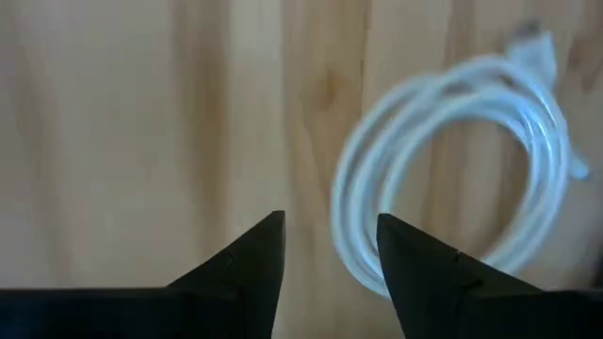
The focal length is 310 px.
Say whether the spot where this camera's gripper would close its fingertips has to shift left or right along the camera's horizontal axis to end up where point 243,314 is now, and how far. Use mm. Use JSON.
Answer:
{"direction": "left", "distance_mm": 22}

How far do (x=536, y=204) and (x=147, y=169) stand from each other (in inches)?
9.03

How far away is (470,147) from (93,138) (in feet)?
0.671

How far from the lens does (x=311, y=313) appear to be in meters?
0.192

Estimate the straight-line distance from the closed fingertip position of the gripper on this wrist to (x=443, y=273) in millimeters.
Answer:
49

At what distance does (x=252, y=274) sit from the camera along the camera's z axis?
66 millimetres

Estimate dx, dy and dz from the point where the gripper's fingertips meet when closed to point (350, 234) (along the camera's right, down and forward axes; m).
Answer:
(0.015, 0.015, 0.058)

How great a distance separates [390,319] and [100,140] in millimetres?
207

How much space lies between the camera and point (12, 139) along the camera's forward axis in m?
0.121

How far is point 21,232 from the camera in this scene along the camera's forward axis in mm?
131

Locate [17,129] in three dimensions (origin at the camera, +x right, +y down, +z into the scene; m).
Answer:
(-0.115, -0.017, 0.121)

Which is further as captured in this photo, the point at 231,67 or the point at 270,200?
the point at 270,200

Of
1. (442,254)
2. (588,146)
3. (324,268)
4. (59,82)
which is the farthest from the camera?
(588,146)

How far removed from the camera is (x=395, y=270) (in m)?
0.089

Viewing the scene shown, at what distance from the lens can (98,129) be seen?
129mm

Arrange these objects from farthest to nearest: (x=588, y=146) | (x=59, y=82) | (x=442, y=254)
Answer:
(x=588, y=146), (x=59, y=82), (x=442, y=254)

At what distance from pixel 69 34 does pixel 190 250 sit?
0.352 feet

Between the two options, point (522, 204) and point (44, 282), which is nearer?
point (44, 282)

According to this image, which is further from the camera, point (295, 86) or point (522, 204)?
point (522, 204)

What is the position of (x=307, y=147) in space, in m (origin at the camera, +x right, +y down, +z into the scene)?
(0.002, -0.013, 0.159)

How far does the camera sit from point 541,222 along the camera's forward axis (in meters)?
0.200

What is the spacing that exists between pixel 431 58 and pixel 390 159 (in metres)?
0.059

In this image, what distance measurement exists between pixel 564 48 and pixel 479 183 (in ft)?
0.324

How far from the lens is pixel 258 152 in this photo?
0.152 m

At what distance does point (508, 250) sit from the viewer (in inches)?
8.16

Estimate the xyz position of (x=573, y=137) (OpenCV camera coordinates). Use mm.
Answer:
(193, -25, 217)

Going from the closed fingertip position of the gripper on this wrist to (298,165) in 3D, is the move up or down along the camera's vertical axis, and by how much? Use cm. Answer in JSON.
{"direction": "up", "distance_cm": 2.3}
